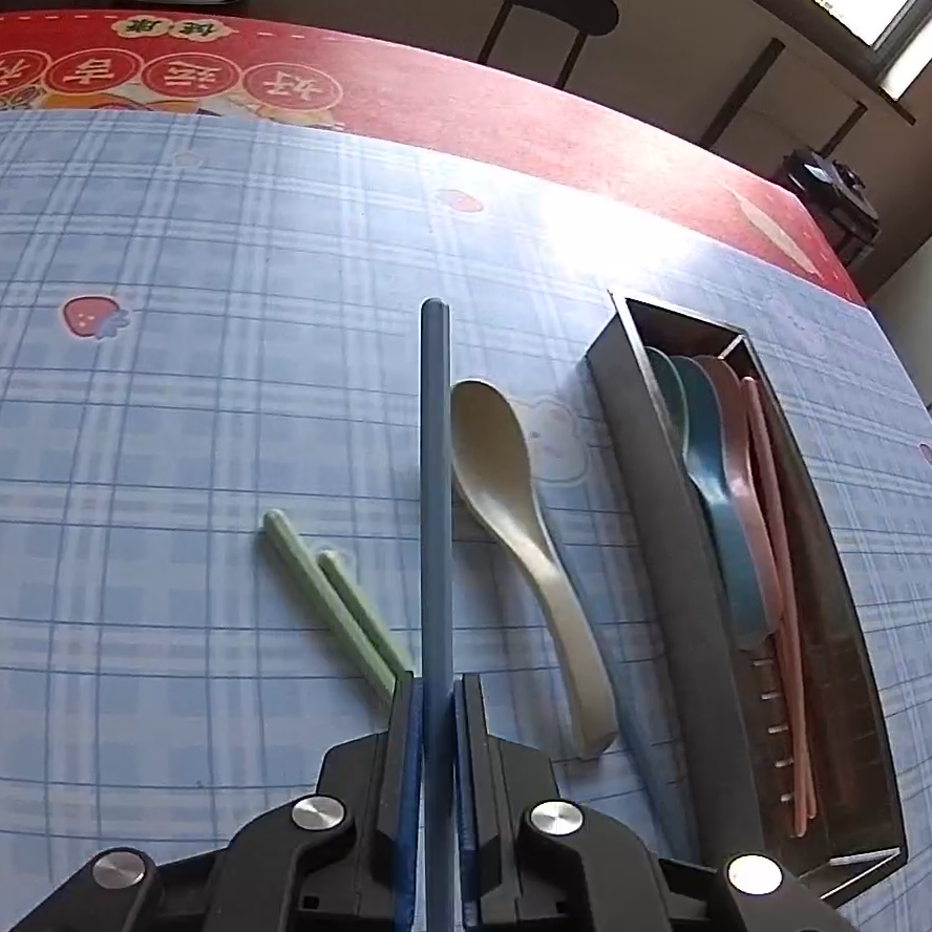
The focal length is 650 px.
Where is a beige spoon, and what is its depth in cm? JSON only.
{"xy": [488, 444], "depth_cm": 24.6}
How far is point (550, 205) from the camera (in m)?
0.383
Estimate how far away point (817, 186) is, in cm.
102.4
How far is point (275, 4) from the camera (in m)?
0.877
